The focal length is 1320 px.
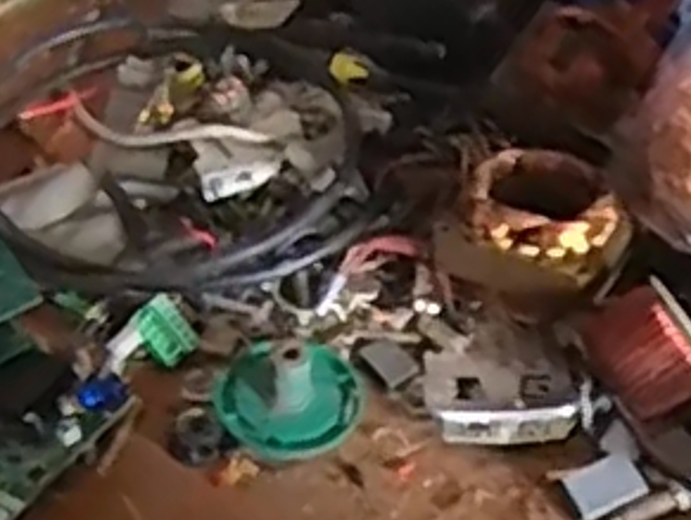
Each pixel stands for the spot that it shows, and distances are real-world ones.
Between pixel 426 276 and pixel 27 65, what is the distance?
0.304m

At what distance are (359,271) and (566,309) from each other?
0.105m

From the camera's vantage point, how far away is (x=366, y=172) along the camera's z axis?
719 millimetres

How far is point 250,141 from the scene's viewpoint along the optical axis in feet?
2.414

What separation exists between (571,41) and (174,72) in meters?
0.238

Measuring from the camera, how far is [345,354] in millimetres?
643

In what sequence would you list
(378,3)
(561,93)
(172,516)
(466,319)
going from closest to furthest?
(172,516) → (466,319) → (561,93) → (378,3)

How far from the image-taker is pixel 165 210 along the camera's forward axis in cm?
72.9

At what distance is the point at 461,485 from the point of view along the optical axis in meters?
0.594

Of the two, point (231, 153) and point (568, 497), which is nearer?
point (568, 497)

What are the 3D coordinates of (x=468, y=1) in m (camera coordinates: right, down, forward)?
(0.070, -0.148, 0.754)

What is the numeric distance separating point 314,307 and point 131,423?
4.38 inches

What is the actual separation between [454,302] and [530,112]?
0.129 metres

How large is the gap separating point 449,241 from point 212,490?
0.544ft

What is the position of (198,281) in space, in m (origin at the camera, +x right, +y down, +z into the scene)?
(-0.075, 0.011, 0.665)

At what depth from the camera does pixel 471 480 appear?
59.7 centimetres

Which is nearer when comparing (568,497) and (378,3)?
(568,497)

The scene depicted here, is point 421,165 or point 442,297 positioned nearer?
point 442,297

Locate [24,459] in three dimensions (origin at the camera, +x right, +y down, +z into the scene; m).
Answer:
(-0.141, 0.088, 0.576)

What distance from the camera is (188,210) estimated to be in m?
0.726

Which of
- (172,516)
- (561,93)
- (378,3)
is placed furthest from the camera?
(378,3)

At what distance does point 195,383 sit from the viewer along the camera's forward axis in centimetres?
63.7

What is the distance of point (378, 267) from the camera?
681mm
